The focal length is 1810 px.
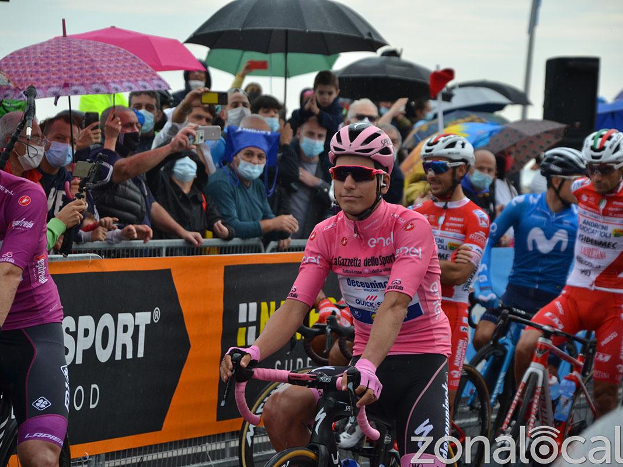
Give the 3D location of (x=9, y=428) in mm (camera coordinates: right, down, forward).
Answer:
(-1575, 1016, 9450)

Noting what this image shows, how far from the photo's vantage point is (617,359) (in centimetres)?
1433

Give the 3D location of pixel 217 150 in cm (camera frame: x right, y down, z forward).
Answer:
(-93, -82, 1787)

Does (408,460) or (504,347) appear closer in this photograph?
(408,460)

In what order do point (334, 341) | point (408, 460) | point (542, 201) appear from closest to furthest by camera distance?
point (408, 460) → point (334, 341) → point (542, 201)

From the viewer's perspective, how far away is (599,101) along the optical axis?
39294 mm

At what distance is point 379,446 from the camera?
9.45 metres

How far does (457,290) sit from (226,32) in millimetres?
8030

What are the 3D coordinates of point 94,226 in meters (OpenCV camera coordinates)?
(-1.55, -0.05, 12.93)

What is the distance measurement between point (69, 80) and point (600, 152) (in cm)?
442

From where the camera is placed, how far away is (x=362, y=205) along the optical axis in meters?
9.17

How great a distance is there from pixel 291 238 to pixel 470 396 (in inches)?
113

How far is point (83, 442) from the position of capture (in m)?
12.8

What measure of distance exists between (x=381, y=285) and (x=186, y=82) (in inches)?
491

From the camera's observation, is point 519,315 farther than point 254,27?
No

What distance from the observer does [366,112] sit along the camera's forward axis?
2070 cm

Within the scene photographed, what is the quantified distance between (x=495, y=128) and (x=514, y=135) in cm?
111

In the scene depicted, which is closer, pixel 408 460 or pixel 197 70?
pixel 408 460

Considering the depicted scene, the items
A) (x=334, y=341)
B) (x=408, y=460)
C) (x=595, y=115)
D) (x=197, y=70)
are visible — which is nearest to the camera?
(x=408, y=460)

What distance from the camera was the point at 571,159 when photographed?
1613cm

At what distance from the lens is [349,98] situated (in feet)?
91.2

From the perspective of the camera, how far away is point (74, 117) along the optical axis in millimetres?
14340

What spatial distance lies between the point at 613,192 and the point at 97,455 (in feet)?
16.0
